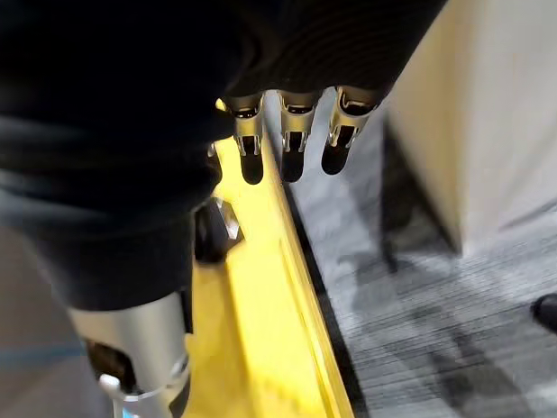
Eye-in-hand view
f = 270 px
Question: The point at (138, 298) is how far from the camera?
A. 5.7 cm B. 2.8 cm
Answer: A

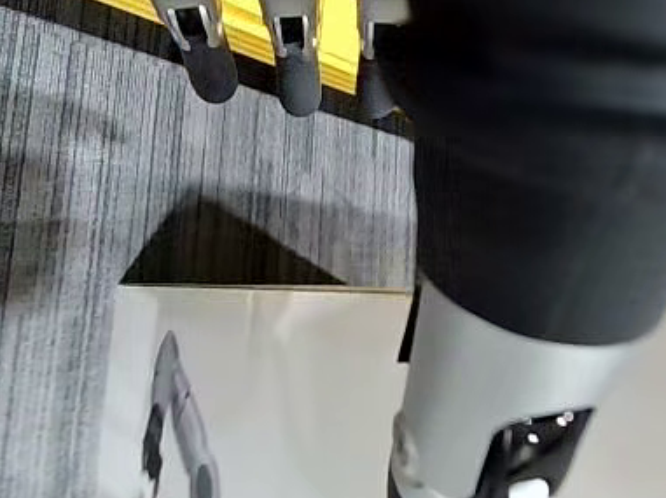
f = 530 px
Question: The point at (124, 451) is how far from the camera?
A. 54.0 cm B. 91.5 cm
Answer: A

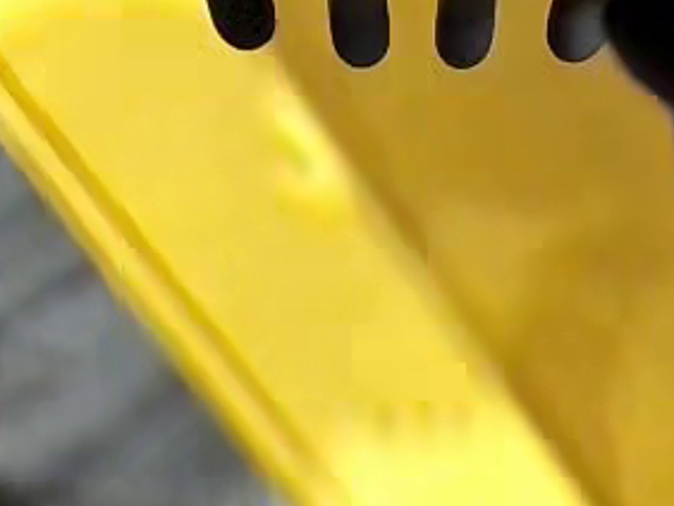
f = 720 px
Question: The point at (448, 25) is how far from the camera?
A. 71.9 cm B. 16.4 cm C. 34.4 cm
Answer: B

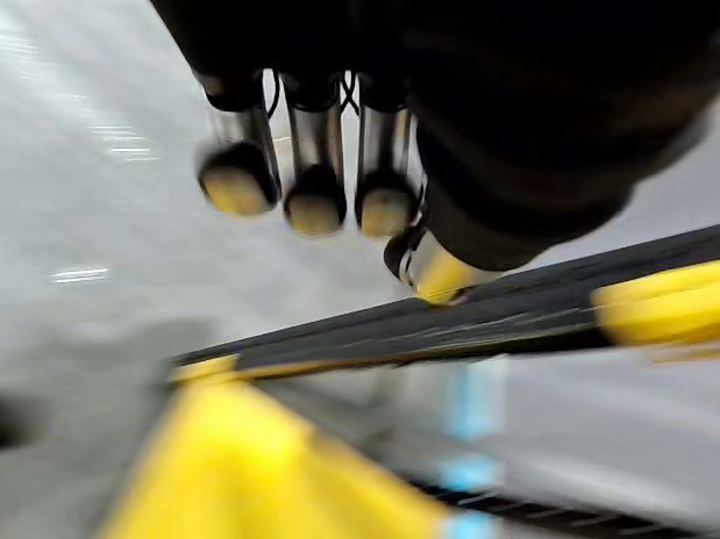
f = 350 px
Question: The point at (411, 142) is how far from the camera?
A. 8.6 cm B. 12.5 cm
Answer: B

